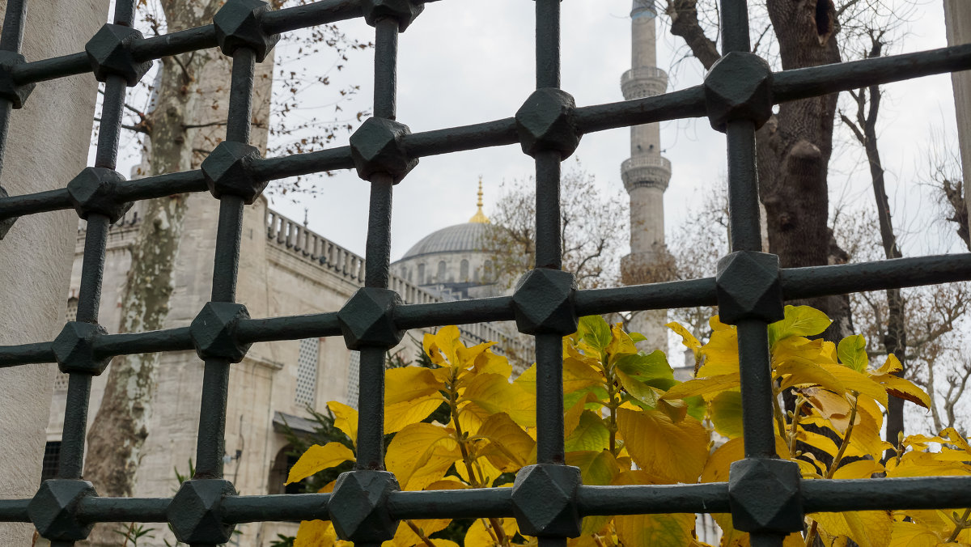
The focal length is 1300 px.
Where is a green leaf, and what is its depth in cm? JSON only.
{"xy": [798, 324], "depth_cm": 204.9}
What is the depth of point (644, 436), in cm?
203.5
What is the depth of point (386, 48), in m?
2.25
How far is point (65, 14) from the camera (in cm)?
289.1
